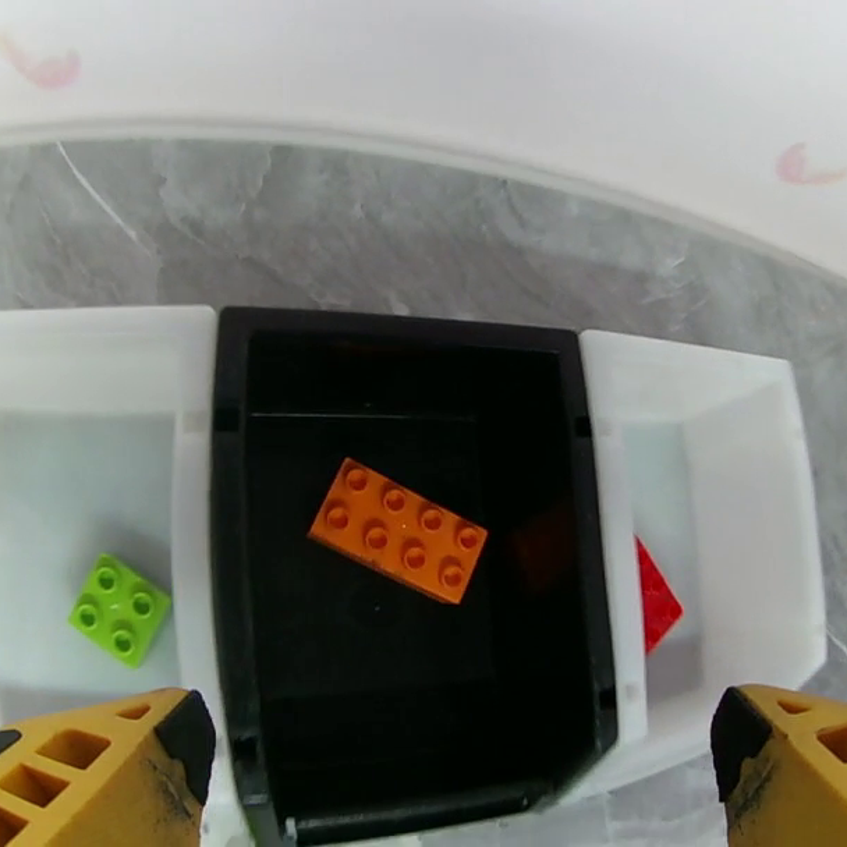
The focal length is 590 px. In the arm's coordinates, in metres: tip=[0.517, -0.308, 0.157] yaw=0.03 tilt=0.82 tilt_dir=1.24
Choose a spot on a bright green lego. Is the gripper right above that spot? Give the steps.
Bright green lego: pixel (121, 610)
Spot straight below the gripper: (344, 654)
Offset right in the image: about -0.088 m
Offset up in the image: about 0.012 m
Image right, in the arm's axes = (cos(yaw), sin(yaw)) = (cos(0.03), sin(0.03)) = (1.000, 0.030)
Image up, in the arm's axes = (-sin(yaw), cos(yaw)) = (-0.030, 1.000)
Move = offset right * image right + offset up * image up = -0.088 * (1.000, 0.030) + 0.012 * (-0.030, 1.000) = (-0.088, 0.009) m
Target = tip + move = (0.517, -0.308) + (-0.088, 0.009) = (0.429, -0.299) m
Distance to move = sqrt((-0.088)^2 + 0.009^2) = 0.088 m
Lined up (within 0.02 m)? 0.088 >= 0.02, so no
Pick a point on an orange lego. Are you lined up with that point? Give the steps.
Orange lego: pixel (372, 518)
Spot straight below the gripper: (344, 654)
Offset right in the image: about 0.006 m
Offset up in the image: about 0.053 m
Image right, in the arm's axes = (cos(yaw), sin(yaw)) = (cos(0.03), sin(0.03)) = (1.000, 0.030)
Image up, in the arm's axes = (-sin(yaw), cos(yaw)) = (-0.030, 1.000)
Move = offset right * image right + offset up * image up = 0.006 * (1.000, 0.030) + 0.053 * (-0.030, 1.000) = (0.004, 0.053) m
Target = tip + move = (0.517, -0.308) + (0.004, 0.053) = (0.521, -0.255) m
Distance to move = sqrt(0.004^2 + 0.053^2) = 0.053 m
Lined up (within 0.02 m)? 0.053 >= 0.02, so no
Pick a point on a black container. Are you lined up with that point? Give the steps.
Black container: pixel (387, 709)
Spot straight below the gripper: (344, 654)
Offset right in the image: about 0.017 m
Offset up in the image: about -0.023 m
Image right, in the arm's axes = (cos(yaw), sin(yaw)) = (cos(0.03), sin(0.03)) = (1.000, 0.030)
Image up, in the arm's axes = (-sin(yaw), cos(yaw)) = (-0.030, 1.000)
Move = offset right * image right + offset up * image up = 0.017 * (1.000, 0.030) + (-0.023) * (-0.030, 1.000) = (0.018, -0.022) m
Target = tip + move = (0.517, -0.308) + (0.018, -0.022) = (0.535, -0.330) m
Distance to move = sqrt(0.018^2 + (-0.022)^2) = 0.028 m
Lined up (within 0.02 m)? 0.028 >= 0.02, so no
